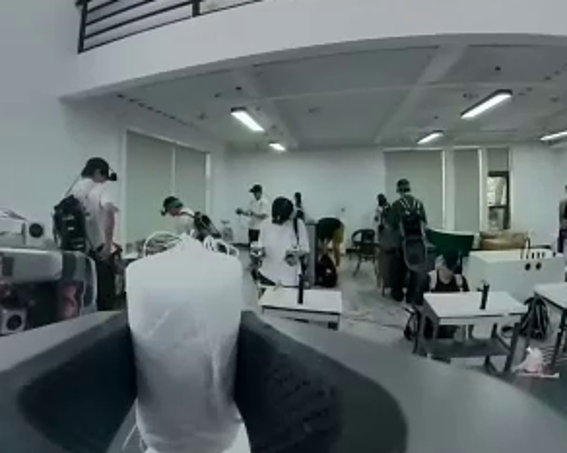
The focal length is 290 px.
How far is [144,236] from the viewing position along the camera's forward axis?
437.7cm

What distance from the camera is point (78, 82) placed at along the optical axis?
2.259 metres

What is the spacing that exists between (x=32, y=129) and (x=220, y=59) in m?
1.993

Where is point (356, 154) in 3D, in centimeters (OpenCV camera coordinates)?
(154.9, -144.4, 618.7)

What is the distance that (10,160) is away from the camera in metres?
1.861

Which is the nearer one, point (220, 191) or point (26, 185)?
point (26, 185)

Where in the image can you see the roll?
(187, 333)

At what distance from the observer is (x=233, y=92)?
339.8cm

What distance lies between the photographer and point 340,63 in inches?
109.16

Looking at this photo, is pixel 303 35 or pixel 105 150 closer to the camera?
pixel 303 35

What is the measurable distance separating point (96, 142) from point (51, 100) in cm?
83.4

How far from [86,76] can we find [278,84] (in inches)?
87.07

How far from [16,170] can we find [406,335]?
442.3 centimetres

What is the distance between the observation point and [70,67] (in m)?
2.252

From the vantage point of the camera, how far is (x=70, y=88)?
2284mm

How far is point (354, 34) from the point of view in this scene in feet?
6.113

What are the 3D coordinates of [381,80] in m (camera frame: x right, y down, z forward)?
(1.224, -1.634, 3.272)

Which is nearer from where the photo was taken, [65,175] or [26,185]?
[26,185]
